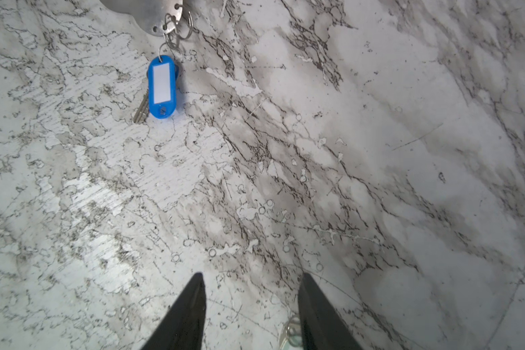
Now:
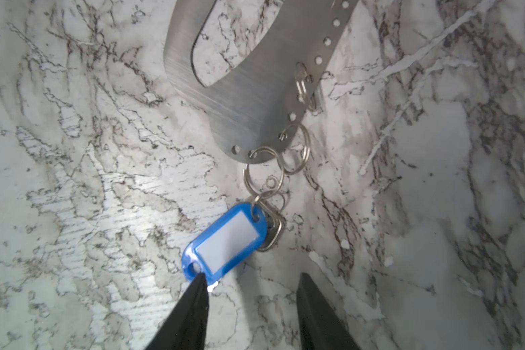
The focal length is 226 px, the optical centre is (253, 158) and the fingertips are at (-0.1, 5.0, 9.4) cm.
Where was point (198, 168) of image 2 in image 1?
[122, 42]
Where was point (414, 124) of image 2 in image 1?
out of view
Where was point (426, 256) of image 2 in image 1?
[273, 49]
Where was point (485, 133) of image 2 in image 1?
out of view
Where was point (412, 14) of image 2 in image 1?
out of view
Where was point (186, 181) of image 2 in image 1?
[116, 52]
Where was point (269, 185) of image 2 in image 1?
[170, 39]
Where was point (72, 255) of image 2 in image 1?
[51, 121]
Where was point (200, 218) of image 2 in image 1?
[132, 71]
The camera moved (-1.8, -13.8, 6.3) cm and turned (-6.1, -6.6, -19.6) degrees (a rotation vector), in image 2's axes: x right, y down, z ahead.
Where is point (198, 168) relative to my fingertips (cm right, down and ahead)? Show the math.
Match in image 1: (122, 42)
Lens distortion: small
With the camera's turn undone = (122, 42) rotated by (6.1, 6.6, 19.6) degrees = (197, -18)
Disparity in y = -18 - 168 = -186 px
Pixels from centre = -18 - 158 = -176 px
Depth = (focal length * move down - pixels from centre * move ahead) / disparity = (226 * (-13.8) - (-176) * 6.3) / (-186) = (-3118.8 - (-1108.8)) / (-186) = -2010 / (-186) = 10.8 cm
Right of the camera = (x - centre x) * depth / focal length = (198 - 253) * 10.8 / 226 = -2.6 cm
Down from the camera = (y - centre y) * depth / focal length = (168 - 158) * 10.8 / 226 = 0.5 cm
Offset = (right, down, depth) - fingertips = (-2.6, 0.5, 10.8) - (-0.1, 5.0, 9.4) = (-2.5, -4.5, 1.4) cm
Would the fingertips close on that exact spot? no
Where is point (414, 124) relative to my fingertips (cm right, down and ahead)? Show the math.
Match in image 1: out of view, so can't triangulate
Depth by eye ~ 11.5 cm
Right of the camera = (x - centre x) * depth / focal length = (414 - 253) * 11.5 / 226 = 8.2 cm
Down from the camera = (y - centre y) * depth / focal length = (124 - 158) * 11.5 / 226 = -1.7 cm
Offset = (right, down, depth) - fingertips = (8.2, -1.7, 11.5) - (-0.1, 5.0, 9.4) = (8.3, -6.7, 2.1) cm
Would the fingertips close on that exact spot? no
